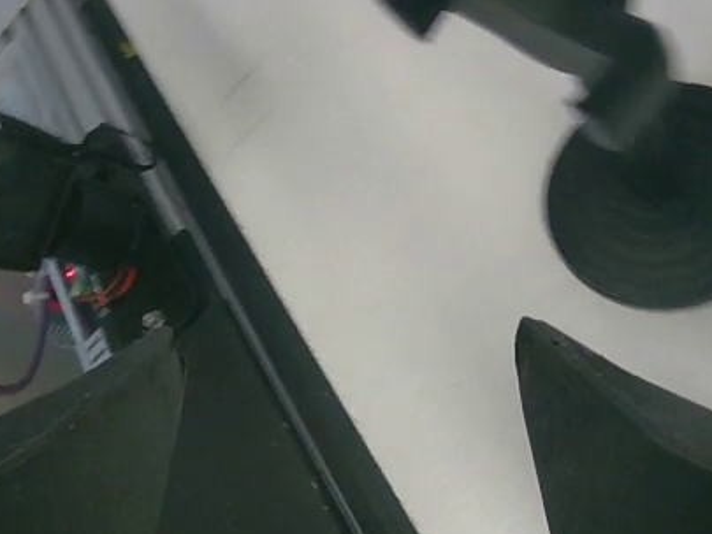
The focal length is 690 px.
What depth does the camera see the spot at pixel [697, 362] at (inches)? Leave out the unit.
12.3
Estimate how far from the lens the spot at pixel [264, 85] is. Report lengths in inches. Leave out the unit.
19.1
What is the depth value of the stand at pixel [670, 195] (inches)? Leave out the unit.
12.5
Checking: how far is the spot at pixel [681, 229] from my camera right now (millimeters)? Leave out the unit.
314
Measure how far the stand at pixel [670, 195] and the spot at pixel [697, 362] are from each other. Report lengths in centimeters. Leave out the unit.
7.8
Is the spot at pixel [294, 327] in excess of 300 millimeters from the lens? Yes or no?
Yes.
